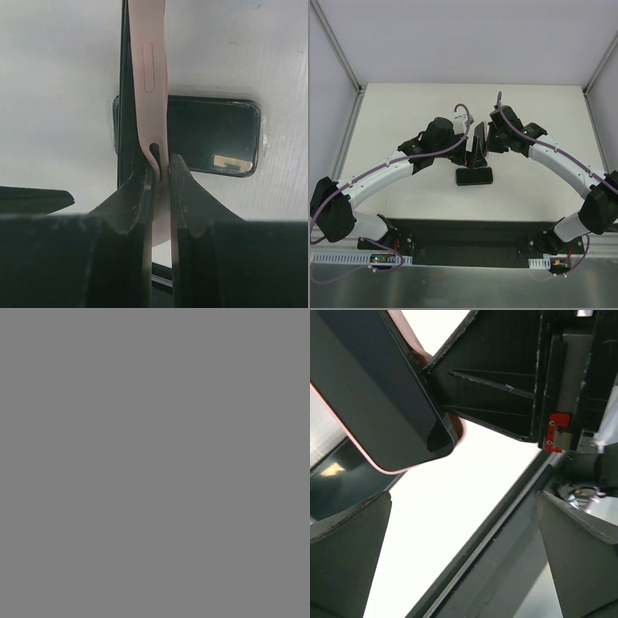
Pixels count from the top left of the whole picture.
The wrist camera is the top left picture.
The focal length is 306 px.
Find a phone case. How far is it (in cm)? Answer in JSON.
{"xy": [147, 50], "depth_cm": 10.9}
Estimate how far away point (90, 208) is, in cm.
39.0
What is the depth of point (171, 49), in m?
0.30
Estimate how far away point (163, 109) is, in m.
0.12
